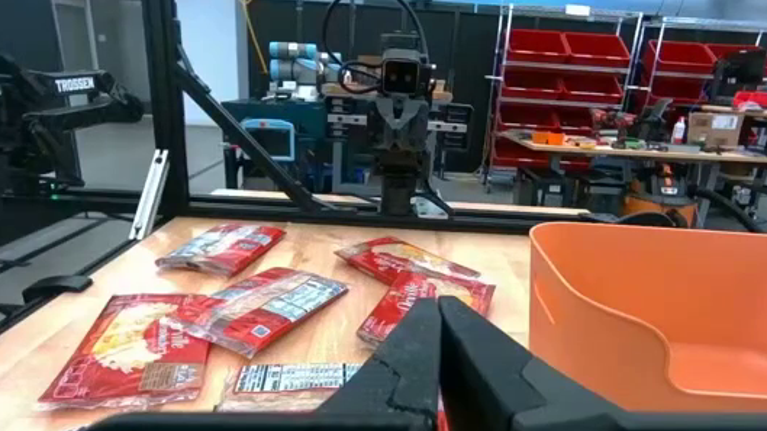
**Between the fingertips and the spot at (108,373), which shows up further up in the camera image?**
The fingertips

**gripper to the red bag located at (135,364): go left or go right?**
Left

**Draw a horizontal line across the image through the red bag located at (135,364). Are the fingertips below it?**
No

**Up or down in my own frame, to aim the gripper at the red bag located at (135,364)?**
Down

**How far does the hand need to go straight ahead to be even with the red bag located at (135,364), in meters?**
Roughly 0.21 meters

